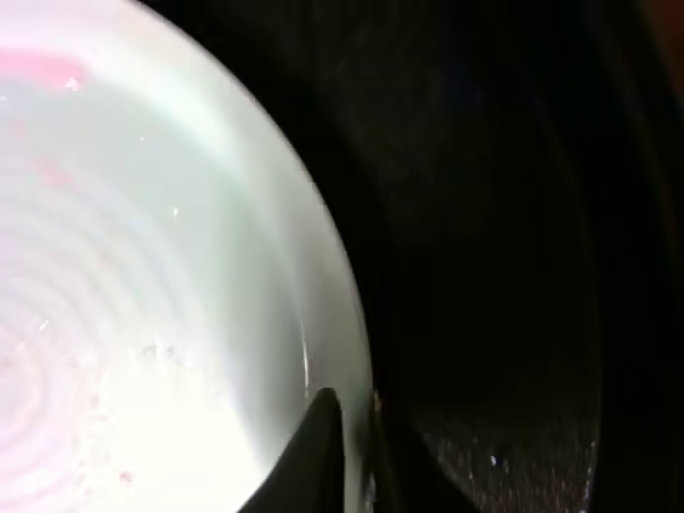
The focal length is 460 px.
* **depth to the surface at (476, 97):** 110 mm
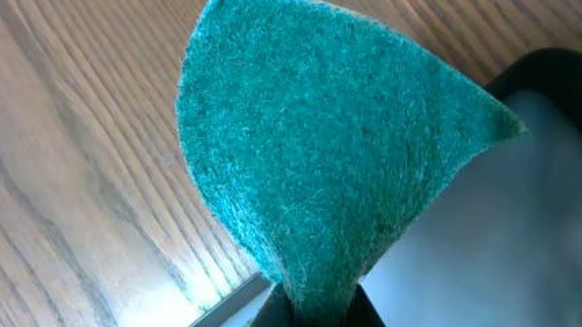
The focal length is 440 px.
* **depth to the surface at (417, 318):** 217 mm
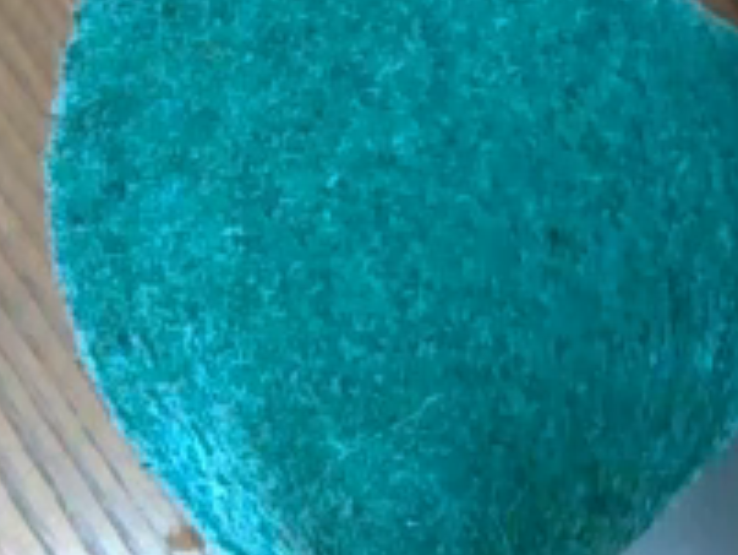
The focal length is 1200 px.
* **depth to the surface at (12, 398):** 243 mm
